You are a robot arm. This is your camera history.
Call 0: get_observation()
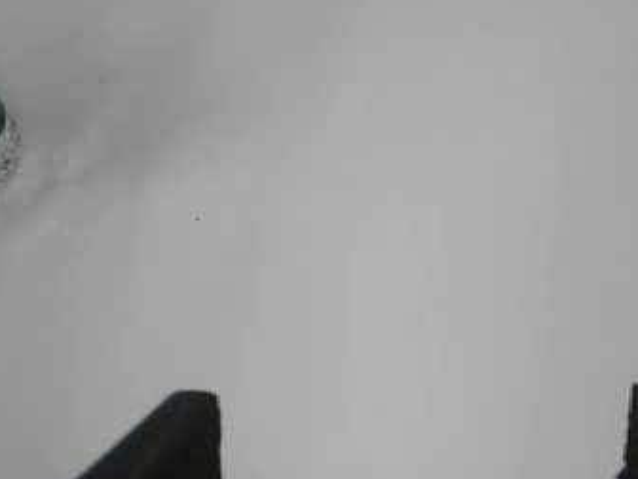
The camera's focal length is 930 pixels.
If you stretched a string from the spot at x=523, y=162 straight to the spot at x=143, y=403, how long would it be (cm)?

About 20.8cm

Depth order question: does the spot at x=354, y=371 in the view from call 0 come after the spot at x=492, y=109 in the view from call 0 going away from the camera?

No

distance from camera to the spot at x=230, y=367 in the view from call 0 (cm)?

About 39.9cm

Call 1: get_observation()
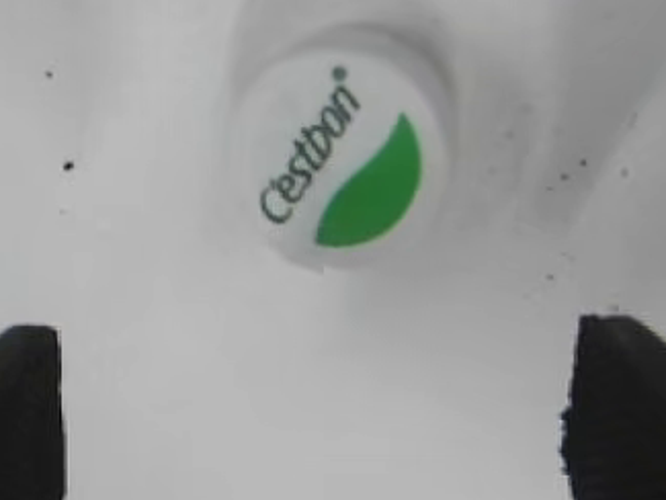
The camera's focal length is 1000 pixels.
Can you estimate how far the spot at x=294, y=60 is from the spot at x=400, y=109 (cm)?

About 1.5cm

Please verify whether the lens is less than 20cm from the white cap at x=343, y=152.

Yes

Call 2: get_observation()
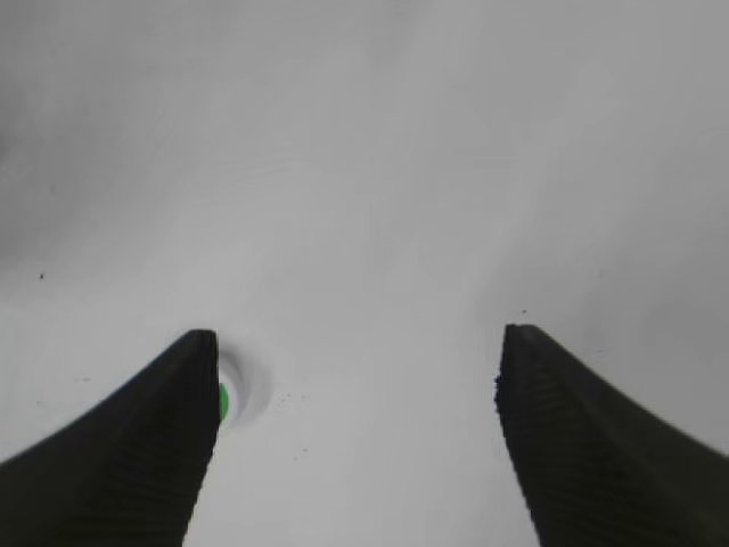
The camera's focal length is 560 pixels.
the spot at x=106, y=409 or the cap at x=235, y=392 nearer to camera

The spot at x=106, y=409

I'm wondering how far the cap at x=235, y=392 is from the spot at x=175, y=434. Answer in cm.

About 12.0cm

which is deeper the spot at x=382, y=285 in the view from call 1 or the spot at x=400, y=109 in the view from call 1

The spot at x=382, y=285 in the view from call 1

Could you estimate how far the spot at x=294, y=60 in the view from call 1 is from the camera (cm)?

About 12.8cm

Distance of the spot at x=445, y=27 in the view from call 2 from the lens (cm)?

About 21.0cm

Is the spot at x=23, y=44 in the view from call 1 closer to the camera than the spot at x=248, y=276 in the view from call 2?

Yes

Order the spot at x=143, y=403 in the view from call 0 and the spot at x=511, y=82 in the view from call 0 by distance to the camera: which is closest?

The spot at x=143, y=403 in the view from call 0

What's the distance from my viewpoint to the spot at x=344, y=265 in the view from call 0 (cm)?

About 42.5cm

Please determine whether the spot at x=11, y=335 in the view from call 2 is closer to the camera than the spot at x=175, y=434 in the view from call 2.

No

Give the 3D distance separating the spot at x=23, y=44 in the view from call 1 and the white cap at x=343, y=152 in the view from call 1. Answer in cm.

About 5.2cm

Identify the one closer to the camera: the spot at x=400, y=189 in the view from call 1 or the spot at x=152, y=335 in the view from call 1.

The spot at x=400, y=189 in the view from call 1

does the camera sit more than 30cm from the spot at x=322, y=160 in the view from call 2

No

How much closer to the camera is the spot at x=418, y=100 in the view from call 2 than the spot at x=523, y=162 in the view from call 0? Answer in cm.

23.7cm

